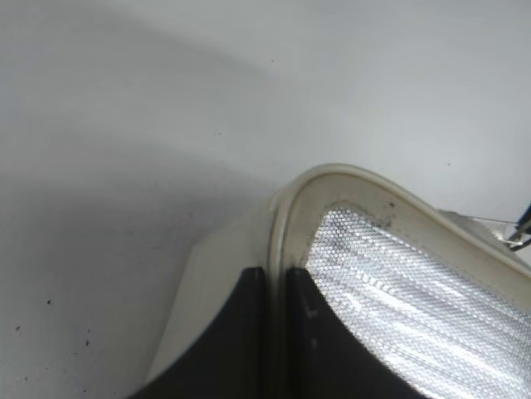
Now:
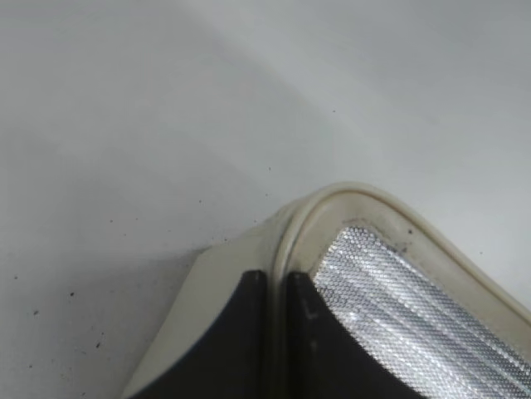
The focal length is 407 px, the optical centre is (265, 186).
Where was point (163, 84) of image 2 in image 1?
[93, 78]
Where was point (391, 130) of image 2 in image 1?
[340, 67]
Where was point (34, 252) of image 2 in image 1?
[7, 276]
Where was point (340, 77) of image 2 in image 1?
[276, 25]
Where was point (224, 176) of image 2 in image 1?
[179, 156]
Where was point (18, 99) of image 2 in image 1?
out of view
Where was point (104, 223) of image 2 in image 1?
[69, 231]
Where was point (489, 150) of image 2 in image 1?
[446, 62]
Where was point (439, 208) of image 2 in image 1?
[405, 133]
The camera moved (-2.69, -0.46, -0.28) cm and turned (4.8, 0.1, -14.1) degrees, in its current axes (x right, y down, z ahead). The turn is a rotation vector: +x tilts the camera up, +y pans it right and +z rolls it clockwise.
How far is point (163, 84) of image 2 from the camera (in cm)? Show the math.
Match in image 1: (93, 78)
Lens distortion: small
Corrected for the turn = (93, 78) rotated by (-4.8, -0.1, 14.1) degrees = (123, 76)
Shift in x = 123 - 163 = -40 px
Pixels from centre = 123 - 265 = -142 px
Depth = (focal length * move right - pixels from centre * move ahead) / shift = (407 * (-2.69) - (-142) * (-0.28)) / (-40) = (-1094.83 - 39.76) / (-40) = -1134.59 / (-40) = 28.4 cm
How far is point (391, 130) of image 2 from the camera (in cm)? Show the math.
Match in image 1: (340, 67)
Lens distortion: small
Corrected for the turn = (340, 67) rotated by (-4.8, -0.1, 14.1) degrees = (360, 124)
Shift in x = 360 - 391 = -31 px
Pixels from centre = 360 - 265 = 95 px
Depth = (focal length * move right - pixels from centre * move ahead) / shift = (407 * (-2.69) - 95 * (-0.28)) / (-31) = (-1094.83 - (-26.6)) / (-31) = -1068.23 / (-31) = 34.5 cm
